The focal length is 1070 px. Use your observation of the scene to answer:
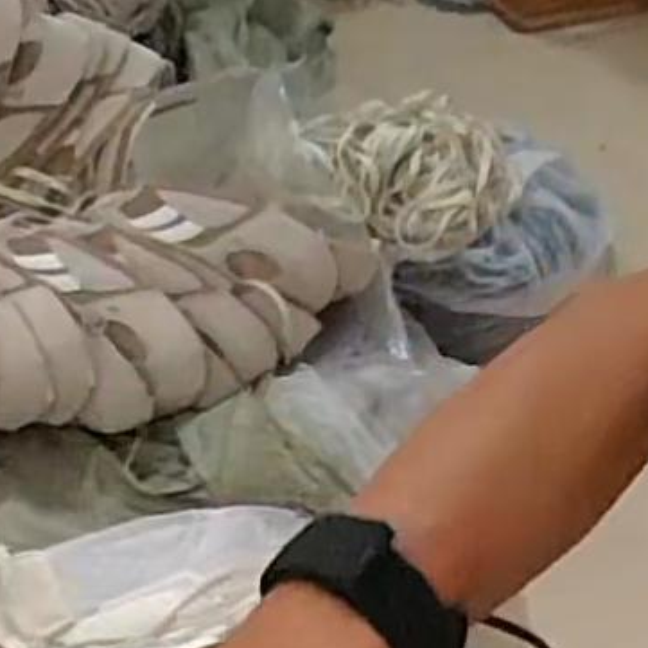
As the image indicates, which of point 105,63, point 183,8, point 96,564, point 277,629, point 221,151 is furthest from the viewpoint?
point 183,8

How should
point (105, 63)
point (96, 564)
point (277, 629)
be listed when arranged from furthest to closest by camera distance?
point (105, 63), point (96, 564), point (277, 629)

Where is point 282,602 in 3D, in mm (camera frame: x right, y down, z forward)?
(-11, 77, 302)

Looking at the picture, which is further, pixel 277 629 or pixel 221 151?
pixel 221 151

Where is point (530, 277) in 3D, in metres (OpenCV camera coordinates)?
(0.183, -0.041, 0.945)

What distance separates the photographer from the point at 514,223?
0.935 metres

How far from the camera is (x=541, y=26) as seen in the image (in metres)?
1.567

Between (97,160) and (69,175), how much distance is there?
0.234 feet

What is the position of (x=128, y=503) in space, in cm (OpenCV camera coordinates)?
(-13.8, 12.7, 76.9)

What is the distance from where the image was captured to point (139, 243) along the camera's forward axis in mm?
845

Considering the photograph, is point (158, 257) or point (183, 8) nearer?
point (158, 257)

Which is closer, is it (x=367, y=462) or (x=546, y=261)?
(x=367, y=462)

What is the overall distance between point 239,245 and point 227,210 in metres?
0.029

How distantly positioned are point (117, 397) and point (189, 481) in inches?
3.20

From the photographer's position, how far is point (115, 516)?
0.765m

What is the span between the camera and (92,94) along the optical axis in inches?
35.89

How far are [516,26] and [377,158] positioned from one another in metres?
0.745

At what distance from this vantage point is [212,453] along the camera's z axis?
2.481ft

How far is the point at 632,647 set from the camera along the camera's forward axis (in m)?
0.808

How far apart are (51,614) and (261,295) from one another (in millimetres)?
274

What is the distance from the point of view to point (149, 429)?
81.0 centimetres

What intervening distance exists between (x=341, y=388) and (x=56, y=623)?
0.250 m

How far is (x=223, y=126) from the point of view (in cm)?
102.2
